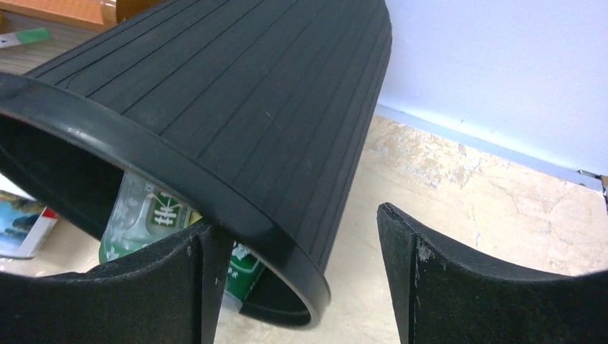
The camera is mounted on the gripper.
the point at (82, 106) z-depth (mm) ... 102
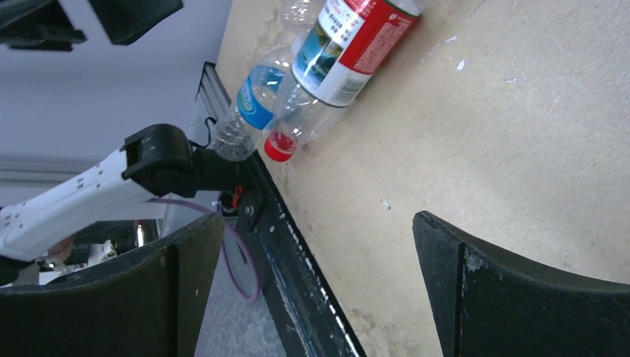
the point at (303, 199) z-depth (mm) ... 366
